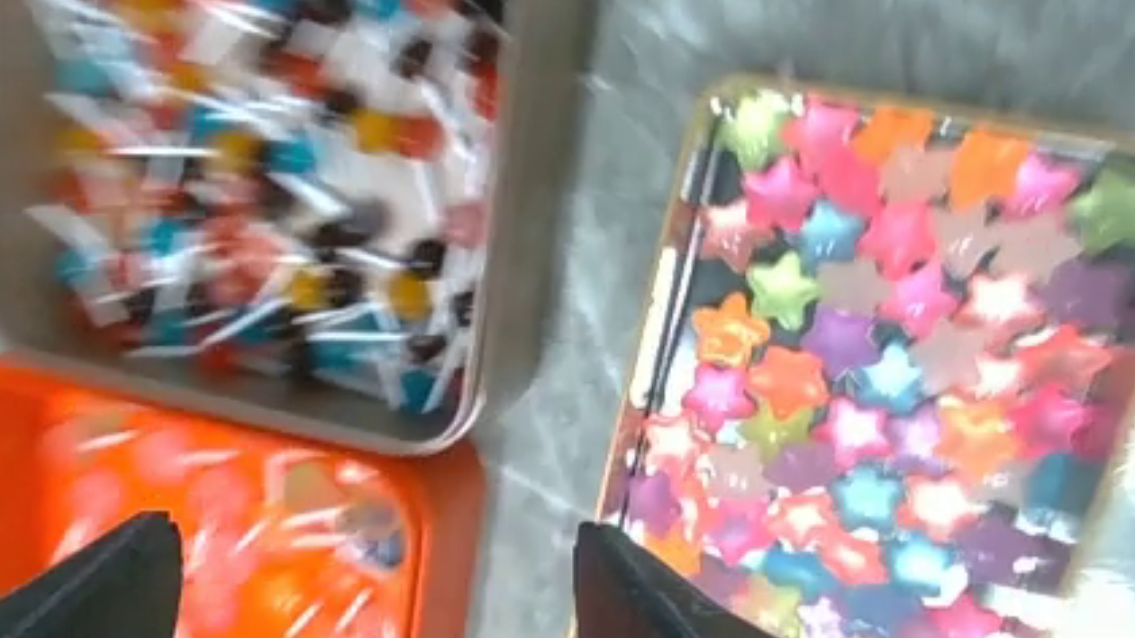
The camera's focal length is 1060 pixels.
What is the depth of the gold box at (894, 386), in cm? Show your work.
Real size ≈ 13.0 cm
Endpoints: (655, 307), (1114, 460)
Size in pixels = √((1114 − 655)² + (460 − 307)²) = 484 px
Depth = focal length × real size ÷ size in pixels = 1060 × 13.0 ÷ 484 = 28.5 cm
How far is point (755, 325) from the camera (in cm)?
31.0
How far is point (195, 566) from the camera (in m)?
0.41
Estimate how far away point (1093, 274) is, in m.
0.28
